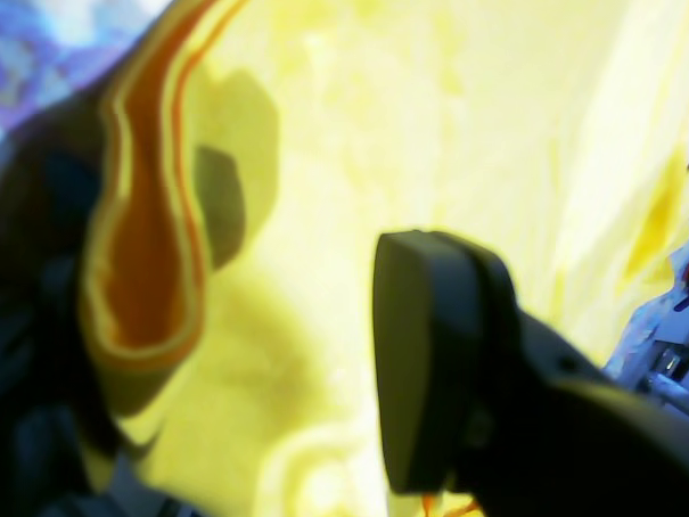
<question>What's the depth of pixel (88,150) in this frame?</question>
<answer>9 cm</answer>
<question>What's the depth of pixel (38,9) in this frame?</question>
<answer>9 cm</answer>
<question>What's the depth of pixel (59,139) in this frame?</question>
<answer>10 cm</answer>
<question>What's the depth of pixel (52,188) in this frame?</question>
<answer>9 cm</answer>
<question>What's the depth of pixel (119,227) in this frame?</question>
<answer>9 cm</answer>
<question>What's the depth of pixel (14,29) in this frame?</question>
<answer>9 cm</answer>
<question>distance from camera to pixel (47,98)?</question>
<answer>9 cm</answer>
